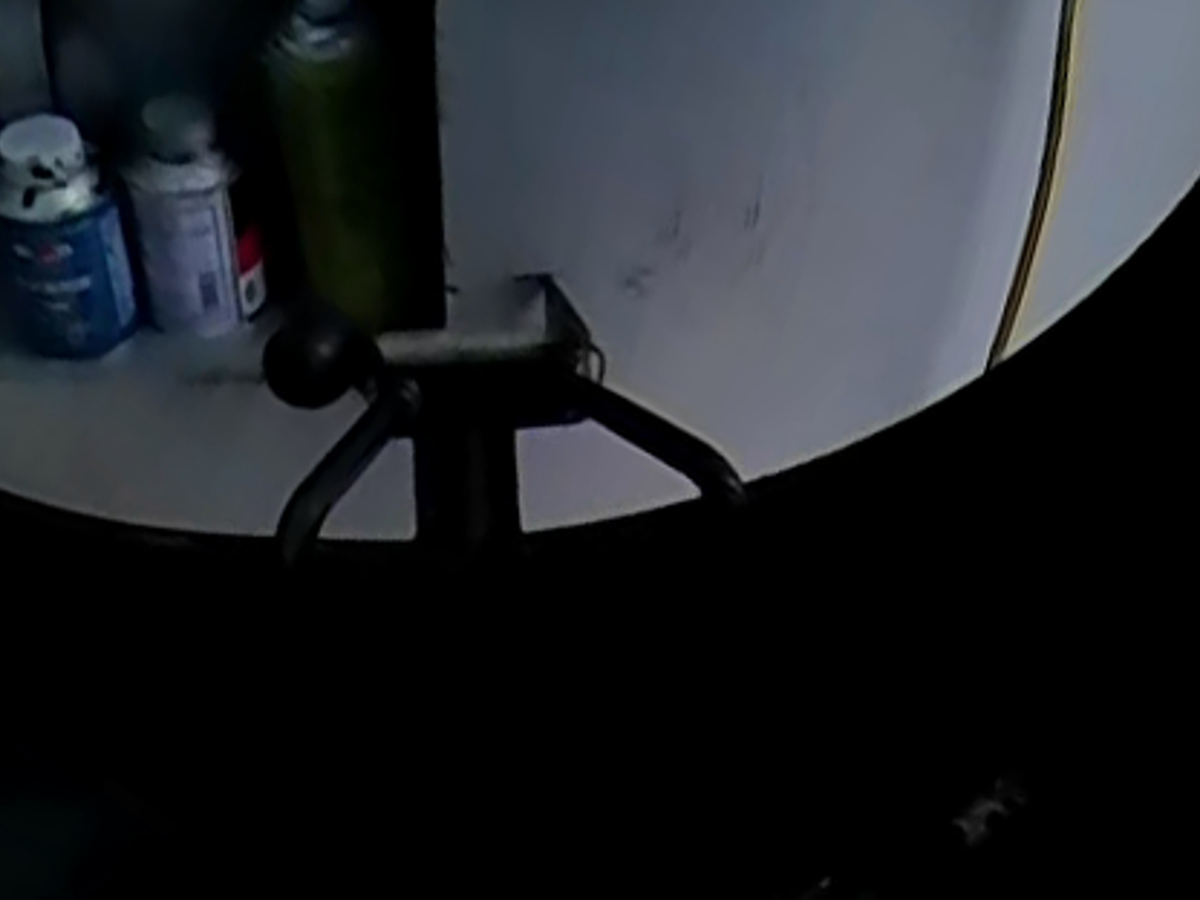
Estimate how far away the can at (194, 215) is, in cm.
76.9
